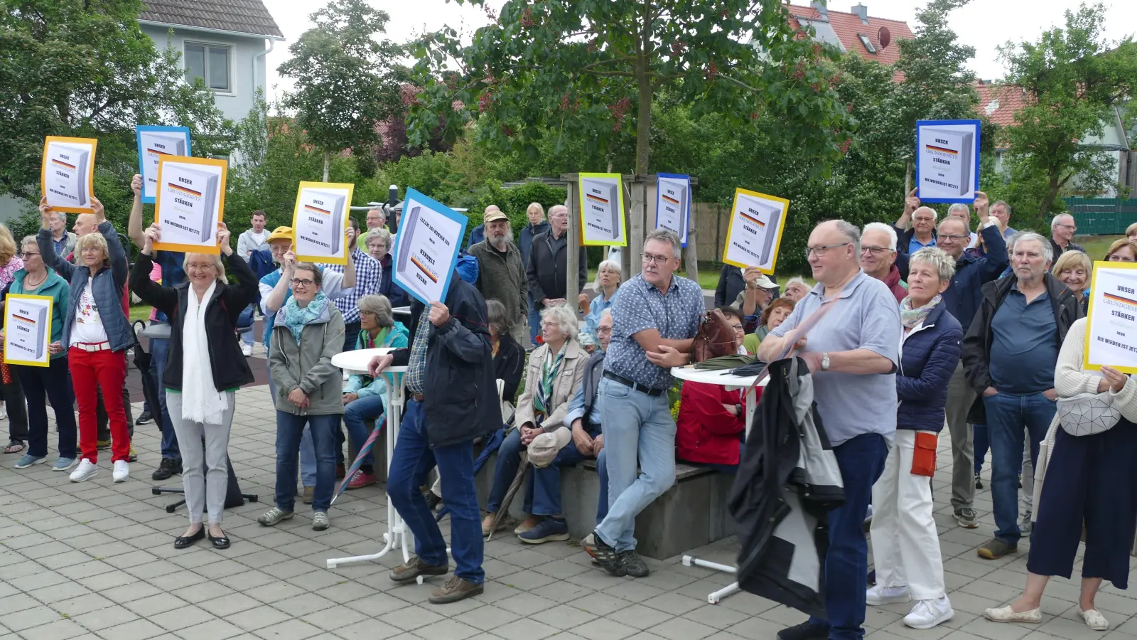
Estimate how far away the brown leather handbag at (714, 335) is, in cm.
586.3
